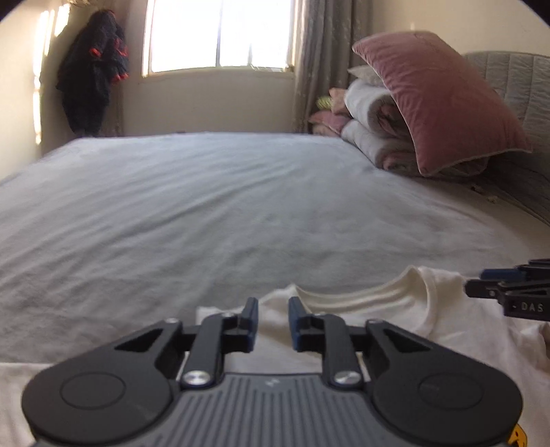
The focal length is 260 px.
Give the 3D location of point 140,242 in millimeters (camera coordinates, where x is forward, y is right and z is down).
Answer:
(301, -171, 1)

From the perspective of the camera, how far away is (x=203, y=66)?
6.307 ft

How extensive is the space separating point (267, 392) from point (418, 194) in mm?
634

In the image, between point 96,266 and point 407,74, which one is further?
point 407,74

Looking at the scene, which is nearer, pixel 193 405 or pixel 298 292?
pixel 193 405

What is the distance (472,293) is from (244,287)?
22.6 cm

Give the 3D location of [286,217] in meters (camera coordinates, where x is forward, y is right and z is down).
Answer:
(0.391, 0.021, -0.037)

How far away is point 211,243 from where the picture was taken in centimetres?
31.4

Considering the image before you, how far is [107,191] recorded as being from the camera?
45.3cm

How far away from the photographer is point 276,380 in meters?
0.060

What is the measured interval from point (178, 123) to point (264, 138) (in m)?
1.463

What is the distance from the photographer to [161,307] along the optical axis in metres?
0.213

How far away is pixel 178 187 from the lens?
48.5cm

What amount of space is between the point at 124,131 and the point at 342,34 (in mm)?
2234

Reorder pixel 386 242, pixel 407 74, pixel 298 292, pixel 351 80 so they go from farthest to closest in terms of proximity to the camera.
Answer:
pixel 351 80, pixel 407 74, pixel 386 242, pixel 298 292

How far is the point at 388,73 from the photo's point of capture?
2.111 ft

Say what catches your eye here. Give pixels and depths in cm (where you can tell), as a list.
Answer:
- cream T-shirt [378, 303]: 23.0 cm
- grey headboard [516, 89]
- grey bedsheet [206, 206]: 40.9 cm
- pink pillow [439, 102]: 52.0 cm

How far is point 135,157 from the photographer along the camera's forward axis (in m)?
0.729
